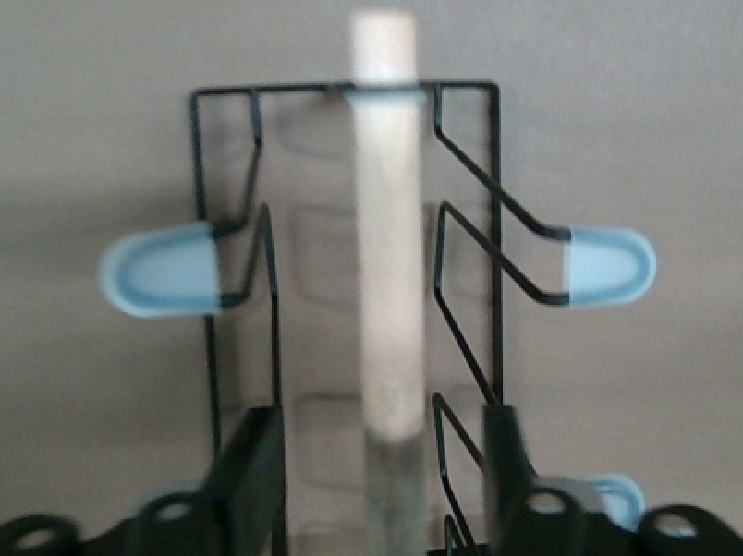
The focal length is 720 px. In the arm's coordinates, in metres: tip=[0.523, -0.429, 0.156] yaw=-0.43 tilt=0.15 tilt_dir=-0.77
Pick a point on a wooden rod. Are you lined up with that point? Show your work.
Wooden rod: pixel (390, 257)
Going straight down, the gripper lands at: (382, 443)
Error right in the picture ≈ 0.003 m
Error up in the picture ≈ 0.046 m
Picture right, in the arm's axes = (cos(yaw), sin(yaw)) = (cos(-0.43), sin(-0.43)) = (0.909, -0.417)
Picture up, in the arm's axes = (-sin(yaw), cos(yaw)) = (0.417, 0.909)
Move = error right × picture right + error up × picture up = 0.003 × (0.909, -0.417) + 0.046 × (0.417, 0.909) = (0.022, 0.041) m
Goal = tip + move = (0.523, -0.429) + (0.022, 0.041) = (0.545, -0.388) m
Length of the move = √(0.022² + 0.041²) = 0.047 m
Lined up (within 0.02 m)? 0.047 ≥ 0.02, so no
